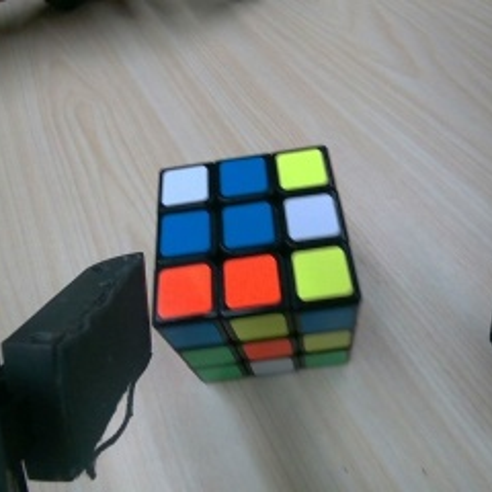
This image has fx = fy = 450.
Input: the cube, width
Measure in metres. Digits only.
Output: 0.055
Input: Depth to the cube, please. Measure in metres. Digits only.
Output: 0.126
